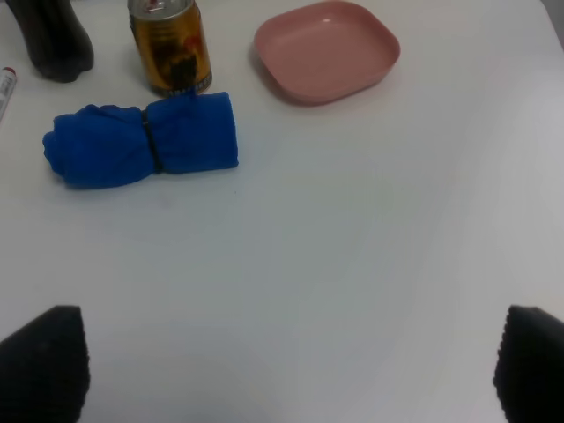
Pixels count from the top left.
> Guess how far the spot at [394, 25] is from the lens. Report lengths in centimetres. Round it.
The estimated depth of the spot at [394, 25] from the camera is 61 centimetres.
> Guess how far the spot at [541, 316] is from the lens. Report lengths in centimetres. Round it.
The estimated depth of the spot at [541, 316] from the camera is 11 centimetres.
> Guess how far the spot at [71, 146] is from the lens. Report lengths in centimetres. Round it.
The estimated depth of the spot at [71, 146] from the camera is 44 centimetres.
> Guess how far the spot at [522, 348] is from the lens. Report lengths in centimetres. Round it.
The estimated depth of the spot at [522, 348] from the camera is 11 centimetres.
